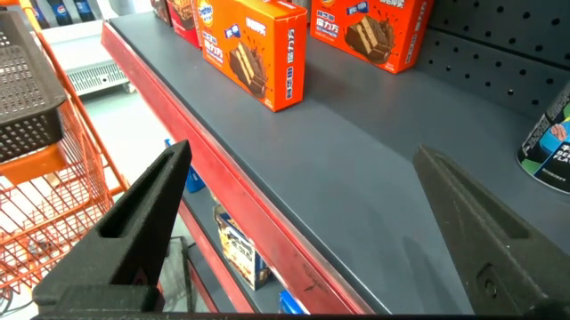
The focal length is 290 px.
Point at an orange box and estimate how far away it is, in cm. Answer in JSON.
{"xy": [375, 28], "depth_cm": 41.2}
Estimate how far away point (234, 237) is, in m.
0.508
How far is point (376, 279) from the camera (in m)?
0.208
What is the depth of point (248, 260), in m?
0.519
